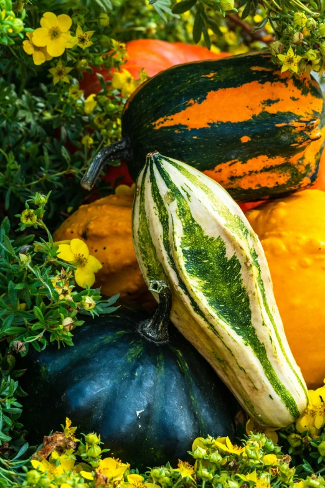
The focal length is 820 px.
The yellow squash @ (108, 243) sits 23.8 inches from the camera.
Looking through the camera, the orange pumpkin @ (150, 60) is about 29.8 inches away.
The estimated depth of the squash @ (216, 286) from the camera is 20.6 inches.
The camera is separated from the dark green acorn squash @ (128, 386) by 20.2 inches.
